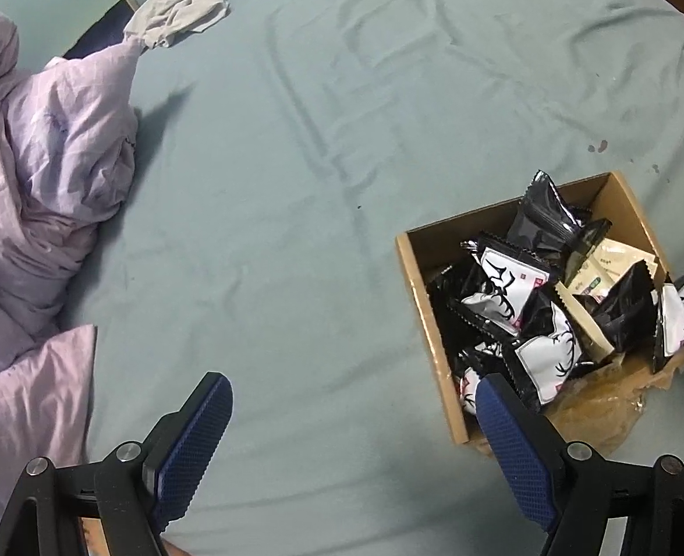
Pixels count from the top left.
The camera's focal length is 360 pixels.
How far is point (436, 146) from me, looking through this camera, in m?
about 0.315 m
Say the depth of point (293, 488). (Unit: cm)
about 25.8 cm
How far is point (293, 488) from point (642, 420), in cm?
about 29.1 cm
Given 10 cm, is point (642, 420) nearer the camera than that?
no
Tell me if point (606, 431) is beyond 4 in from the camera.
yes
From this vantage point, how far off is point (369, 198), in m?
about 0.318 m
